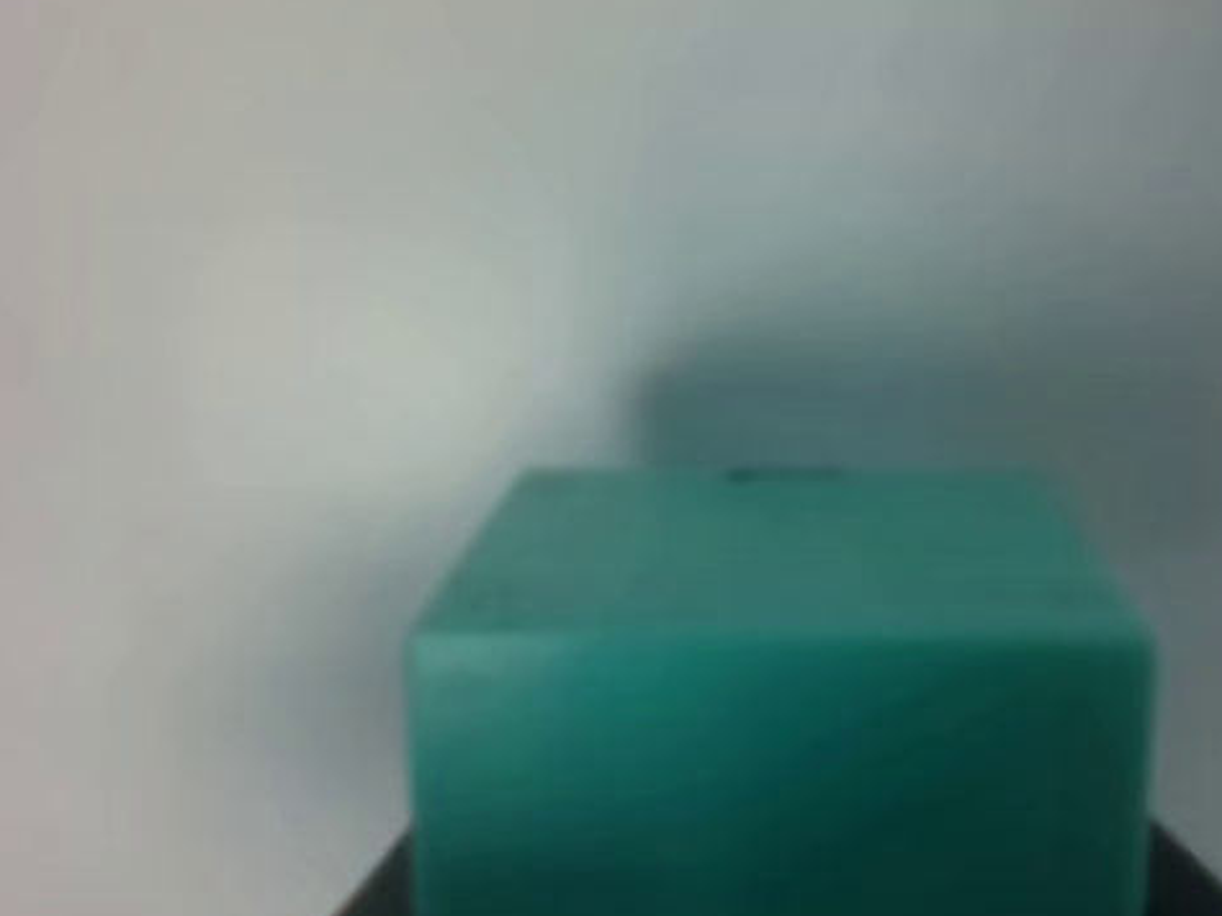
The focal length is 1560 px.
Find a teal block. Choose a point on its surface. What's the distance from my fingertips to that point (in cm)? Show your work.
Where the fingertips would meet: at (735, 873), depth ~ 12.0 cm
Teal block: at (780, 750), depth ~ 9.2 cm
Ahead = object depth - fingertip depth = 9.2 - 12.0 = -2.8 cm
Right of the fingertips ~ 0.2 cm
Down from the fingertips ~ -1.4 cm
Distance = sqrt(ahead**2 + right**2 + down**2) = sqrt((-2.8)**2 + 0.2**2 + (-1.4)**2) = 3.1 cm
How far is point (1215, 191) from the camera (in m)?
0.133
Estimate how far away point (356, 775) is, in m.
0.146
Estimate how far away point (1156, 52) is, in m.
0.131
